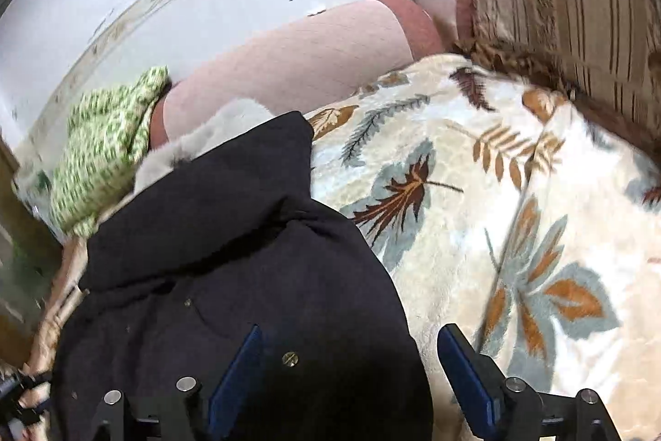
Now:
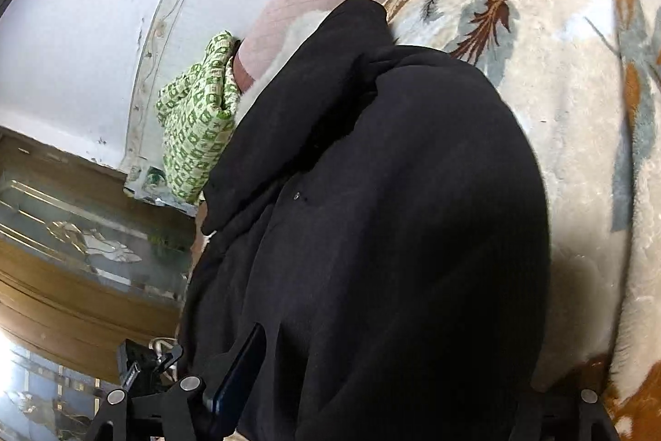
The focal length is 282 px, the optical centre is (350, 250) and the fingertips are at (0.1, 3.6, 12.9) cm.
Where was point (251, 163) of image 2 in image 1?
[148, 246]
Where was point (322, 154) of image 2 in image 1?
[218, 267]
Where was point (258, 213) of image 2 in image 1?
[140, 297]
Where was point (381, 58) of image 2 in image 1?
[299, 208]
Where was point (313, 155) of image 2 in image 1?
[208, 264]
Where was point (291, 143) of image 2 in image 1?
[193, 249]
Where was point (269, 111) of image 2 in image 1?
[179, 204]
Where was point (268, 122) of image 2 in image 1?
[175, 215]
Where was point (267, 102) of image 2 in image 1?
[178, 191]
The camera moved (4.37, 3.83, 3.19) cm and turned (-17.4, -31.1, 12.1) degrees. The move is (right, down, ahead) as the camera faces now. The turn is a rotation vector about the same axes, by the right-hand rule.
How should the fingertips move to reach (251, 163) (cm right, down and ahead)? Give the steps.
Same point in image 1: (148, 246)
Lens distortion: too large to triangulate
Depth ~ 30.2 cm
Right of the camera ~ -11.5 cm
Down from the camera ~ -10.1 cm
Offset = (right, down, depth) - fingertips = (-11.5, -10.1, 30.2) - (0.1, 3.6, 12.9) = (-11.6, -13.7, 17.3) cm
Between the fingers? no
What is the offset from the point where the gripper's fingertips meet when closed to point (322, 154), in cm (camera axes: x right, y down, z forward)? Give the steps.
Same point in image 1: (218, 267)
Lens distortion: too large to triangulate
Depth ~ 25.4 cm
Right of the camera ~ -2.6 cm
Down from the camera ~ -9.1 cm
Offset = (right, down, depth) - fingertips = (-2.6, -9.1, 25.4) - (0.1, 3.6, 12.9) = (-2.7, -12.7, 12.5) cm
Between the fingers? no
